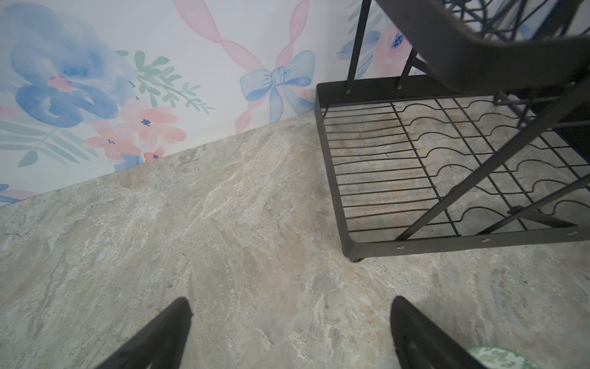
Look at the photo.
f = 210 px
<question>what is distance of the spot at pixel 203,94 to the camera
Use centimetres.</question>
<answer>35.2 centimetres</answer>
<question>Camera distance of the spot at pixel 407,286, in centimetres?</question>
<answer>26.1 centimetres</answer>
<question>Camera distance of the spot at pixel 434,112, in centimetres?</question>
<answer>42.5 centimetres</answer>
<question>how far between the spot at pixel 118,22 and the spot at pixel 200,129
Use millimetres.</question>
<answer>171 millimetres</answer>
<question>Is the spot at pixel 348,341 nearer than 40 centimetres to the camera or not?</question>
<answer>Yes</answer>
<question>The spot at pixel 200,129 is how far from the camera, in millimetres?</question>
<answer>397 millimetres</answer>
